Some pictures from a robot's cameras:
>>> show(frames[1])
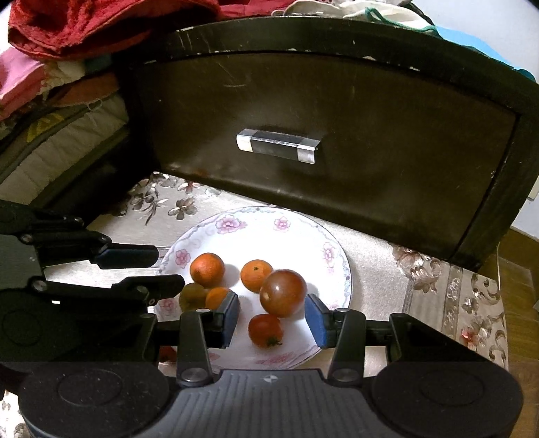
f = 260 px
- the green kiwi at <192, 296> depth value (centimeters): 21.3
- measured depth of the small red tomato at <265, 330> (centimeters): 18.8
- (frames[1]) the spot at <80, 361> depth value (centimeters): 4.8
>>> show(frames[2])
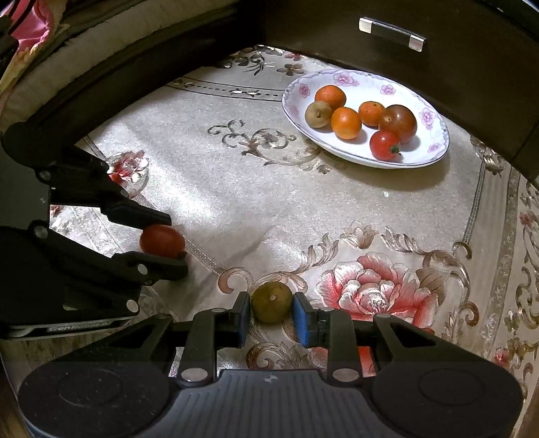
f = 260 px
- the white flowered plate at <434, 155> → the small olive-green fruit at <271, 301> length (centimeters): 19.9
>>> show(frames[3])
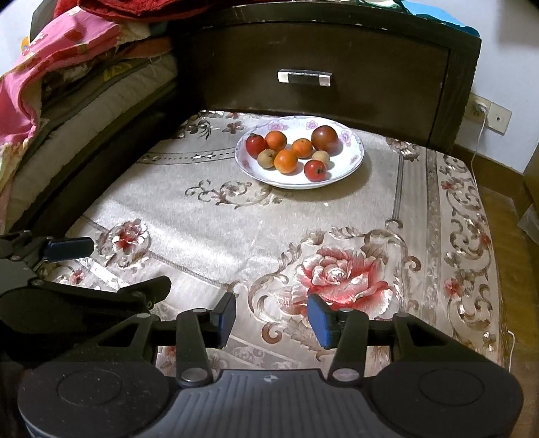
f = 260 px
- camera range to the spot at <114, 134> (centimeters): 38.5
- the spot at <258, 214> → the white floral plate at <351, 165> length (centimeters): 14.0
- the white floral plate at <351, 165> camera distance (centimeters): 33.1
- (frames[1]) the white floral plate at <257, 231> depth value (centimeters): 28.6
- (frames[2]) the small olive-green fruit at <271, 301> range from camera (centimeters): 13.0
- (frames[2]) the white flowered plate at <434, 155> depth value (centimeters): 20.1
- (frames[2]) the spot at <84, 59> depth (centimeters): 22.5
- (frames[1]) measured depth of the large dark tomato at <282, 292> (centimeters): 19.8
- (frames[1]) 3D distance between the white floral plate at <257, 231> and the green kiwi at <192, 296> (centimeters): 10.6
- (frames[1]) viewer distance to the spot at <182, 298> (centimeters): 21.4
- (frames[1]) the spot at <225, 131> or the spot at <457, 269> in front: spot at <457, 269>
